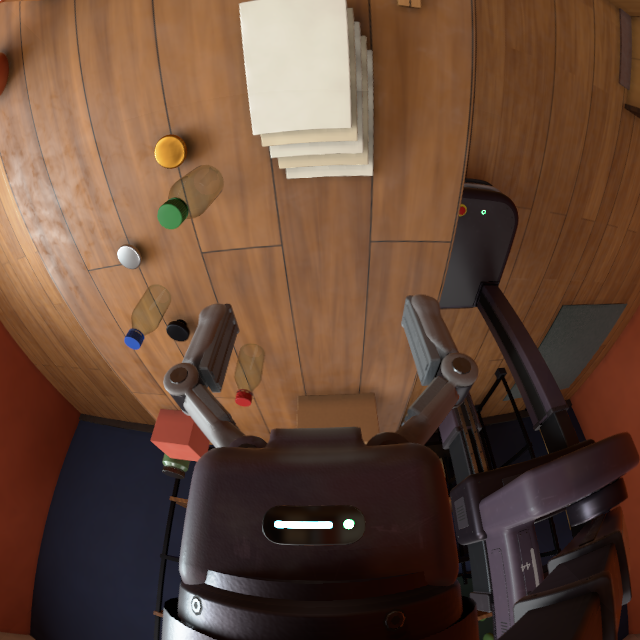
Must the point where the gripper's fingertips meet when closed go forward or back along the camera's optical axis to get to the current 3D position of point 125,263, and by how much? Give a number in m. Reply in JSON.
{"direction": "forward", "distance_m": 0.325}

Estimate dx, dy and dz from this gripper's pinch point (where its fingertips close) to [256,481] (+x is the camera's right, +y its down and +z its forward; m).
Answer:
(-0.012, 0.036, -0.068)

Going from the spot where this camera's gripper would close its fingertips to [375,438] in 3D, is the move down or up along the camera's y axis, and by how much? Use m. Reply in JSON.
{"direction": "down", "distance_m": 0.034}

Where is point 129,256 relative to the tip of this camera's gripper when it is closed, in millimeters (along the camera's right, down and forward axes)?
(-336, -109, 315)

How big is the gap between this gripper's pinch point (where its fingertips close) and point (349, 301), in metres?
0.419

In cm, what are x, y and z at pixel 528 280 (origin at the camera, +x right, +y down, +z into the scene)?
(124.9, -23.7, 144.1)

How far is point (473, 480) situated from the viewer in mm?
542

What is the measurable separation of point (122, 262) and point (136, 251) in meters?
0.044

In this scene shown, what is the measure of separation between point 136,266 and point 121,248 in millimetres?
44

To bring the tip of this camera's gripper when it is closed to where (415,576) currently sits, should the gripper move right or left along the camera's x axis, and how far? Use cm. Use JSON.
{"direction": "right", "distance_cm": 1.7}

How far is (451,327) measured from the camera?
5.587ft

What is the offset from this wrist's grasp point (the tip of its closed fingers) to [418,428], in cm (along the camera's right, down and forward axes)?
(2.8, 3.4, -4.5)

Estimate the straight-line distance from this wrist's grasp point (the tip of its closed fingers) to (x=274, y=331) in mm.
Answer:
476

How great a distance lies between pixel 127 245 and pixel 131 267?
4.5 centimetres

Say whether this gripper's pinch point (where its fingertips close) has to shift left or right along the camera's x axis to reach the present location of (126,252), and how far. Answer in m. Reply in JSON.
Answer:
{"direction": "left", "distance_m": 0.340}

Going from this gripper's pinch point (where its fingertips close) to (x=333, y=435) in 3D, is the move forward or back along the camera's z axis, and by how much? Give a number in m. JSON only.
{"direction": "back", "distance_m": 0.057}

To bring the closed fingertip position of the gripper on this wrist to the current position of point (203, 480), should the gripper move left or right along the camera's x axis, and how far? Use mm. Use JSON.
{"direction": "left", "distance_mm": 24}

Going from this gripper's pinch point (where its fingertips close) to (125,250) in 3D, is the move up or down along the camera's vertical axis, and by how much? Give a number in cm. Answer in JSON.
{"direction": "up", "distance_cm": 11.8}

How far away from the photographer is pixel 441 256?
0.465m

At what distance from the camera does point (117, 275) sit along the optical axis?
0.482 metres
